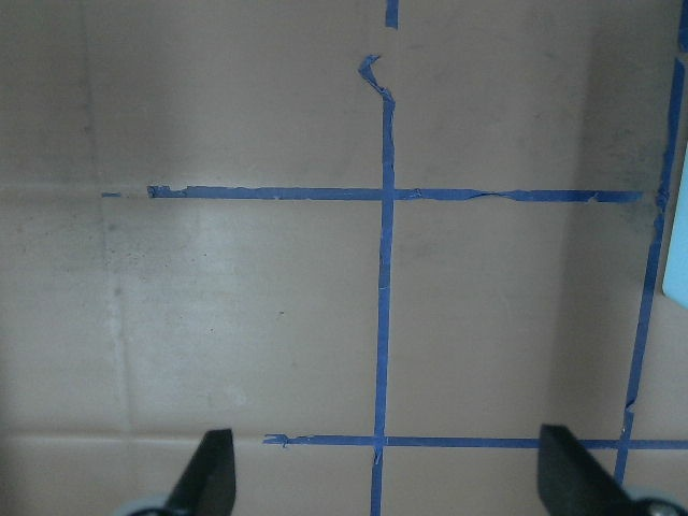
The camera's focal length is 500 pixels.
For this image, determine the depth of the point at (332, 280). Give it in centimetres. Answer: 45.3 centimetres
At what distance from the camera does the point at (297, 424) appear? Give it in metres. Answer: 0.487 metres
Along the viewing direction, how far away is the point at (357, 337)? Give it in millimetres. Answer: 465 millimetres
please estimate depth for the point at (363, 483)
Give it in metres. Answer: 0.501 metres
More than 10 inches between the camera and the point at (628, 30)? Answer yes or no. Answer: Yes
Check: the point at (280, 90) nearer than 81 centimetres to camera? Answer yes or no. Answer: Yes
